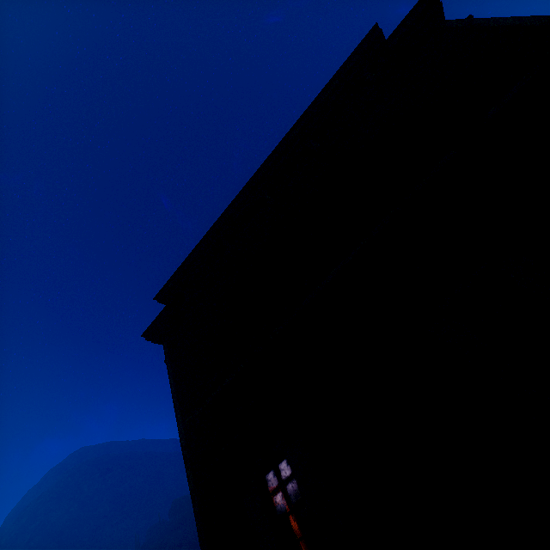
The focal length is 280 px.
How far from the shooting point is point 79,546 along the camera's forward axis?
68562mm

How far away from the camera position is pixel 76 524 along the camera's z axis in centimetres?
7506

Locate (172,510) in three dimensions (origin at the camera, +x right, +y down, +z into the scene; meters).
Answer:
(-21.61, 49.65, 57.88)

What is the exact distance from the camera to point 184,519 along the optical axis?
177ft

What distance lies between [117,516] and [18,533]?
3110 centimetres

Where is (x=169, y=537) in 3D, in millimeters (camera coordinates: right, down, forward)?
(-19523, 48689, 51000)

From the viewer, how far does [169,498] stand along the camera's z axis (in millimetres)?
78875

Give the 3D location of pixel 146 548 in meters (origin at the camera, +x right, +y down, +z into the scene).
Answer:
(-25.68, 54.71, 54.97)

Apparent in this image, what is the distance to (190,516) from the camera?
54312mm

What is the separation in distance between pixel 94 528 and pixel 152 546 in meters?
36.1

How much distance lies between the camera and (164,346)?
7.77 meters

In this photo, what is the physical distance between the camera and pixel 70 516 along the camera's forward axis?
78500mm

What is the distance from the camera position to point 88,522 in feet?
248

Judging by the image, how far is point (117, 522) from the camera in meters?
72.8
